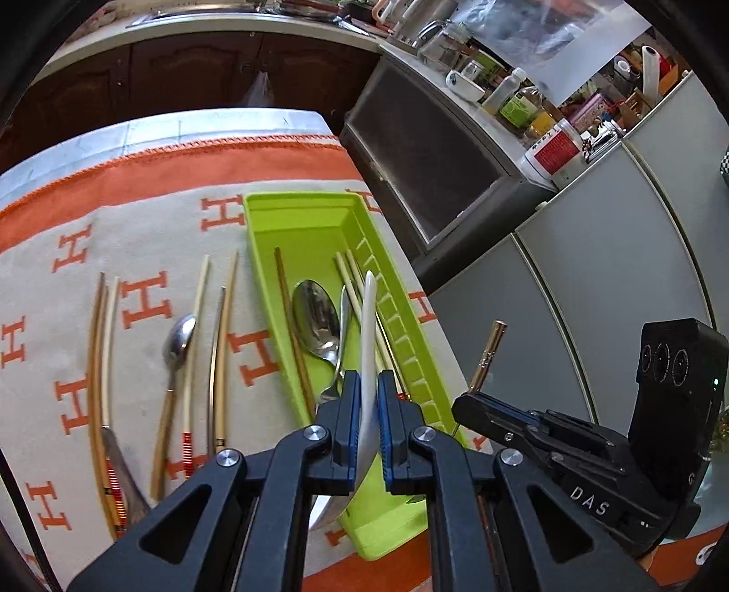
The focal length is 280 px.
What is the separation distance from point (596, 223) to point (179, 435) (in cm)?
65.3

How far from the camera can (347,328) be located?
24.6cm

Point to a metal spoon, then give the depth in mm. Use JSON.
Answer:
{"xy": [178, 342], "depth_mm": 176}

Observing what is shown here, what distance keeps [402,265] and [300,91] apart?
76.6 cm

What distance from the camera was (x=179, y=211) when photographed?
0.737 ft

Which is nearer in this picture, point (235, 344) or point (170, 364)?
point (170, 364)

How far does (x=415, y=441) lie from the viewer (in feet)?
0.244

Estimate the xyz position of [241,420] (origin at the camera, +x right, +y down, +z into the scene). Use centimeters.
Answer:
(-9.0, 8.2, 18.3)

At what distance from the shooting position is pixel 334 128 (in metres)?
0.887

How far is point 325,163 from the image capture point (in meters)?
0.342

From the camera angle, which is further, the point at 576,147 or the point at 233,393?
the point at 576,147

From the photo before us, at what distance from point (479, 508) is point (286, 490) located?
0.150 feet

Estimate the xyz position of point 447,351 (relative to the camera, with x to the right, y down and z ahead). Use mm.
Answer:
(92, 46, 294)

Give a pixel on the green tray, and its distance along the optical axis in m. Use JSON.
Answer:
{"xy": [292, 214], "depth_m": 0.254}

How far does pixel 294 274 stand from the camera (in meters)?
0.251

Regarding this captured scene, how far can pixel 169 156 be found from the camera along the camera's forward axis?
241mm

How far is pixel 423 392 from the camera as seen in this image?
23.2cm

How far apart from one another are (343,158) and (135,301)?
0.324 m

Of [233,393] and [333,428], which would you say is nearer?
[333,428]

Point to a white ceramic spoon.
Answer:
[367,328]
